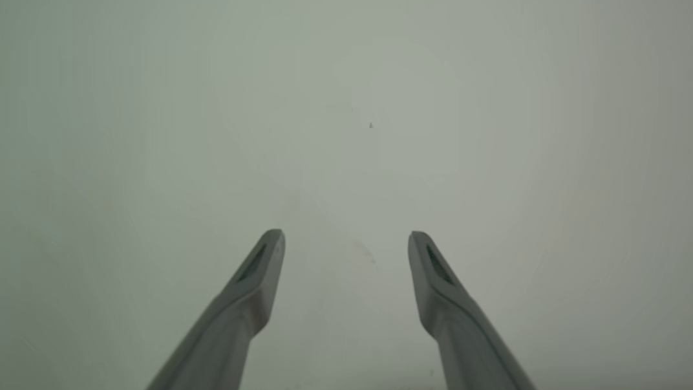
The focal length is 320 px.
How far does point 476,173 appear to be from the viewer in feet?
1.299

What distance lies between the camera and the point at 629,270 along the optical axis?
1.394 feet

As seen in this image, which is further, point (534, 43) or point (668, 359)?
point (668, 359)

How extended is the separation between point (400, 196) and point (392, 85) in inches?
5.17

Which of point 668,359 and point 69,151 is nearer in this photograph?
point 69,151

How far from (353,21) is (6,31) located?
39.4 cm

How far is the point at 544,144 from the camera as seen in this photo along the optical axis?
390mm

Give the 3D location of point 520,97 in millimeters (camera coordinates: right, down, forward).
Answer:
(208, -116, 380)

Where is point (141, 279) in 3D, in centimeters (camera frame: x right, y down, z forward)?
(-27.3, 11.1, 40.6)

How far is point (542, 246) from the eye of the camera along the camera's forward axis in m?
0.416

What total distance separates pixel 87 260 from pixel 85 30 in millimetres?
277

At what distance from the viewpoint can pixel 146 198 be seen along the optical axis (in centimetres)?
38.8

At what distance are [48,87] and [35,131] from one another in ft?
0.181

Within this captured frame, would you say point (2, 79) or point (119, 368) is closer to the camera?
point (2, 79)

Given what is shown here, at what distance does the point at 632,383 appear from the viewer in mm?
464

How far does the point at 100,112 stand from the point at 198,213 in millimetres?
158

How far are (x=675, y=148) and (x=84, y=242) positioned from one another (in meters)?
0.778

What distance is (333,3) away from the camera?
0.358m

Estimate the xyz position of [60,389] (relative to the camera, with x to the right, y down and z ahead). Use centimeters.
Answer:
(-43.2, 29.2, 43.3)

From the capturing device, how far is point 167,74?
0.365 metres

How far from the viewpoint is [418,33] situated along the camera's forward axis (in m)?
0.366
